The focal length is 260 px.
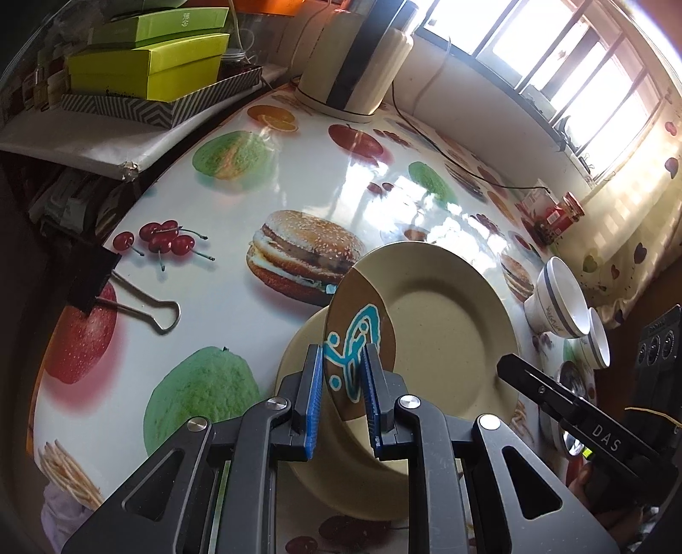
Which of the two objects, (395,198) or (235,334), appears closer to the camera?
(235,334)

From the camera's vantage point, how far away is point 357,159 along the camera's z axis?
299 millimetres

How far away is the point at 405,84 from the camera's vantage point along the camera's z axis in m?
0.462

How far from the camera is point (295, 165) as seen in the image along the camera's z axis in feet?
0.818

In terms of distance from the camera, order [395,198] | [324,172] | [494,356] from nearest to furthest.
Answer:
[494,356] → [324,172] → [395,198]

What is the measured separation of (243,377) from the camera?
14.1cm

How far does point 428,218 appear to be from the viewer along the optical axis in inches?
11.43

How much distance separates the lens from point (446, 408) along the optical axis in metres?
0.137

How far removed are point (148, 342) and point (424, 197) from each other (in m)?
0.329

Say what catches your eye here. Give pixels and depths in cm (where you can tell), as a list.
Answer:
- beige plate [443,333]: 15.7 cm
- smaller bowl [597,341]
- binder clip [98,281]

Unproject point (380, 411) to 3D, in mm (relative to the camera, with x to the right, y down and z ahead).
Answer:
(13, 39, 74)

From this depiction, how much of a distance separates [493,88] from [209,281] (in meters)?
0.698

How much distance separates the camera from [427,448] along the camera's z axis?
57 mm

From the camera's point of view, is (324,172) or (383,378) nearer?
(383,378)

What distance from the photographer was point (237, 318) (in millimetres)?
157

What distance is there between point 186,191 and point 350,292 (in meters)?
0.168

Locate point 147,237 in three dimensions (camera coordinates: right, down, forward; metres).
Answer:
(-0.143, -0.036, 0.155)

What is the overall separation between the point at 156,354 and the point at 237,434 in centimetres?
9.9
